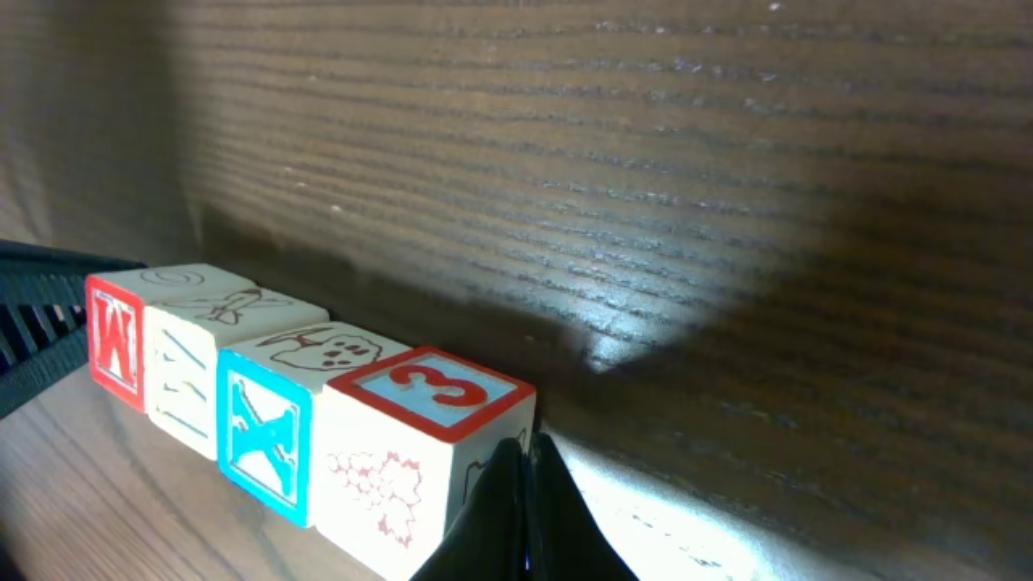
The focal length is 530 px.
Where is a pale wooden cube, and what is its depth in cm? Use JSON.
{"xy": [417, 413], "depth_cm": 8.8}
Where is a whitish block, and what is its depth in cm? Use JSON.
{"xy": [278, 368], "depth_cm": 10.0}
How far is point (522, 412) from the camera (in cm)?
9.9
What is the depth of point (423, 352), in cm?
11.3
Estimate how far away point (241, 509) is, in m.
0.17
